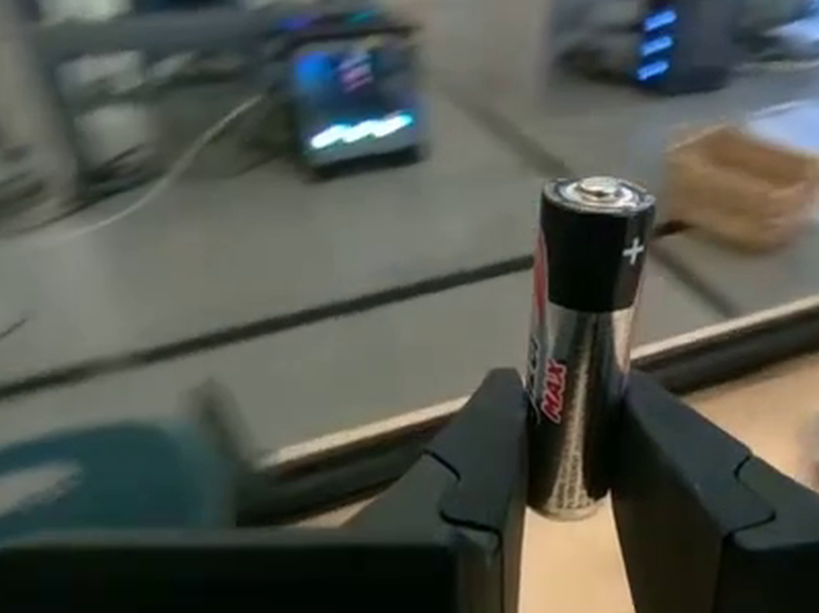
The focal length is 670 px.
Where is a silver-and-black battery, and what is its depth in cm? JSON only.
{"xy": [596, 210], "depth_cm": 7.8}
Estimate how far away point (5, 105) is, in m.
2.607
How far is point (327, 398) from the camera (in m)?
1.536
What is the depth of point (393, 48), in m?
2.406
